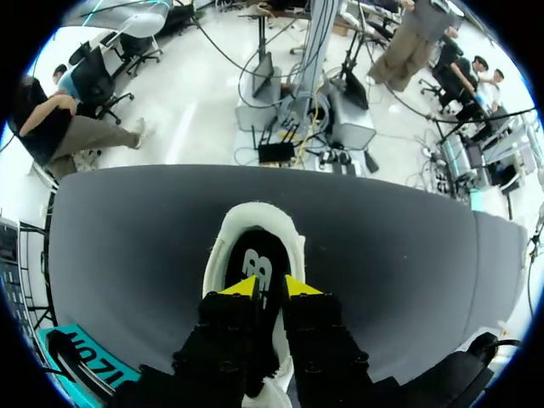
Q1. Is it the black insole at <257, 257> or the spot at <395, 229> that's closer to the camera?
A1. black insole at <257, 257>

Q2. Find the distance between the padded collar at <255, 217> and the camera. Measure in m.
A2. 0.120

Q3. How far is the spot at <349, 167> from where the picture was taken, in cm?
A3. 91.0

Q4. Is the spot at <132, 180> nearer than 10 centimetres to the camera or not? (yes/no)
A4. No.

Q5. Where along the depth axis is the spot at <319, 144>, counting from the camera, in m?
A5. 0.976

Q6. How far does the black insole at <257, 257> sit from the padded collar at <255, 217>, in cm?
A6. 4.9

